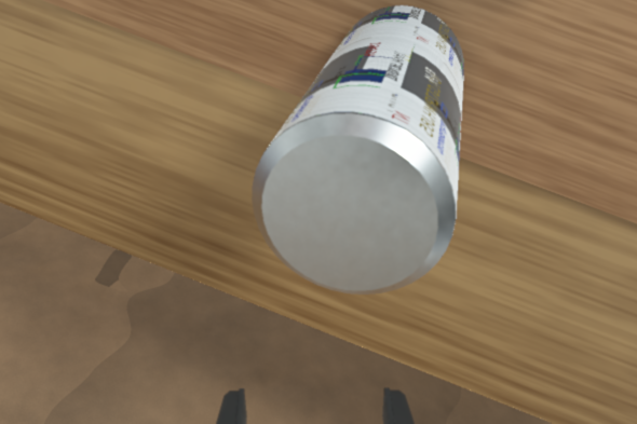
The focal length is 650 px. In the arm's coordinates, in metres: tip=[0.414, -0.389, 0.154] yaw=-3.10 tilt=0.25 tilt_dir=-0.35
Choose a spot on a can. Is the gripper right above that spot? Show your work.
Can: pixel (369, 159)
Going straight down, the gripper lands at: (366, 223)
Offset right in the picture ≈ 0.001 m
Offset up in the picture ≈ 0.017 m
Picture right, in the arm's axes = (cos(yaw), sin(yaw)) = (cos(-3.10), sin(-3.10)) = (-0.999, -0.042)
Picture up, in the arm's axes = (-sin(yaw), cos(yaw)) = (0.042, -0.999)
Move = offset right · picture right + offset up · picture up = 0.001 · (-0.999, -0.042) + 0.017 · (0.042, -0.999) = (0.000, -0.017) m
New position = tip + move = (0.414, -0.389) + (0.000, -0.017) = (0.414, -0.406) m
Length of the move = √(0.000² + (-0.017)²) = 0.017 m
Lined up (within 0.02 m)? 0.017 < 0.02, so yes
